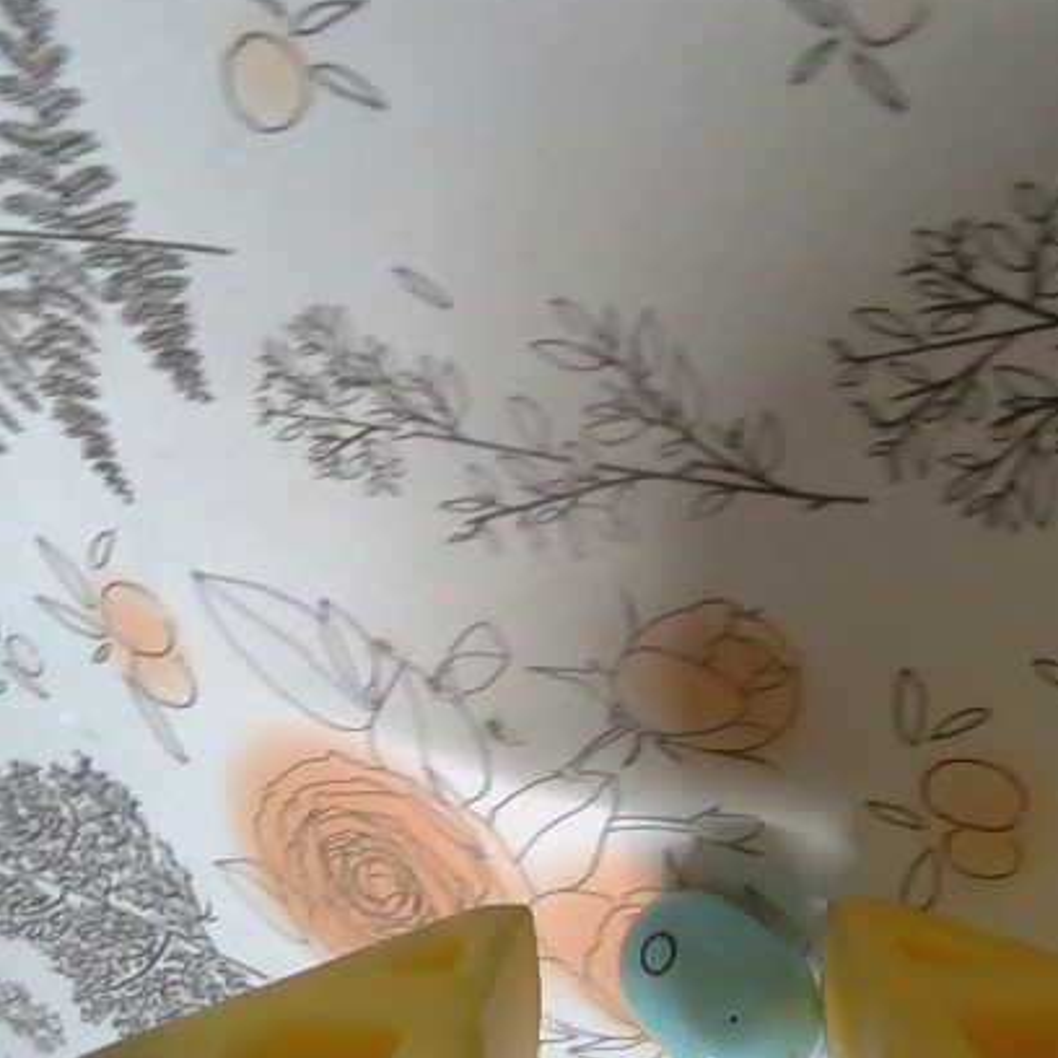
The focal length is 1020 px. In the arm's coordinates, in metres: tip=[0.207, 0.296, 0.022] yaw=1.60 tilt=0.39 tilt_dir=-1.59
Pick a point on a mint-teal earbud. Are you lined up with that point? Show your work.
Mint-teal earbud: pixel (722, 986)
Where the gripper would land: (725, 862)
Error right in the picture ≈ 0.003 m
Error up in the picture ≈ -0.008 m
Picture right, in the arm's axes = (cos(yaw), sin(yaw)) = (cos(1.60), sin(1.60)) = (-0.029, 1.000)
Picture up, in the arm's axes = (-sin(yaw), cos(yaw)) = (-1.000, -0.029)
Move = error right × picture right + error up × picture up = 0.003 × (-0.029, 1.000) + (-0.008) × (-1.000, -0.029) = (0.008, 0.003) m
Target = tip + move = (0.207, 0.296) + (0.008, 0.003) = (0.215, 0.299) m
Distance to move = √(0.008² + 0.003²) = 0.009 m
Lined up (within 0.02 m)? 0.009 < 0.02, so yes
